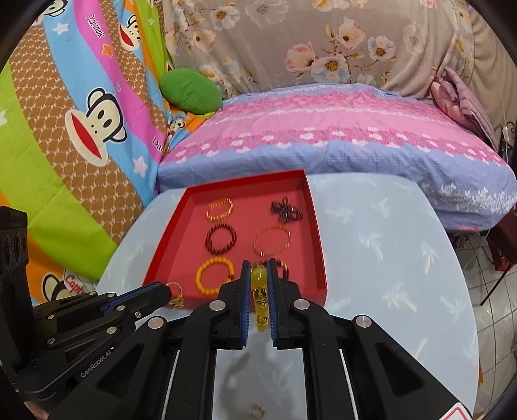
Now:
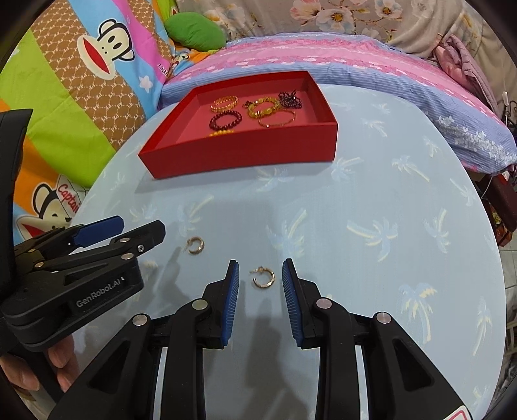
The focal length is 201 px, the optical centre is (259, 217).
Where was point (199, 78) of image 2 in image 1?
[194, 163]
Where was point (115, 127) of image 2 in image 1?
[114, 220]
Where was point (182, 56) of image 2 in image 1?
[177, 123]
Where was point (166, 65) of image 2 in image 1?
[161, 139]
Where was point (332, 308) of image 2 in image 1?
on the gripper
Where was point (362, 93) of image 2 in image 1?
[361, 184]
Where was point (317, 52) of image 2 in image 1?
[313, 120]
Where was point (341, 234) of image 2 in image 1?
hidden
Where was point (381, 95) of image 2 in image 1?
[382, 183]
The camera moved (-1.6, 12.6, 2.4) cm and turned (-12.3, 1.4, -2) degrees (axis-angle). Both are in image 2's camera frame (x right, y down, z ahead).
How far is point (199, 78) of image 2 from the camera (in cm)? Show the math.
Match in image 1: (194, 163)
Lens distortion: too large to triangulate
Depth by eye ≈ 43.9 cm
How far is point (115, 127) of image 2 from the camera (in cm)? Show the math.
Match in image 1: (114, 220)
Lens distortion: too large to triangulate
Depth by eye ≈ 34.7 cm
